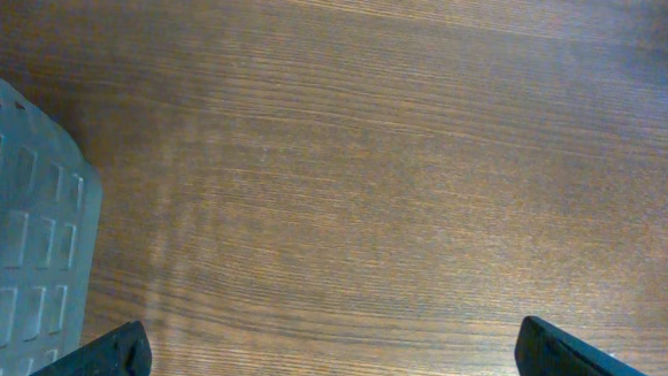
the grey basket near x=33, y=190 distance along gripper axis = 11.2 centimetres.
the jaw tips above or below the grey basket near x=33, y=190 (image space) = Below.
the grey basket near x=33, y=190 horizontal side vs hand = Left.
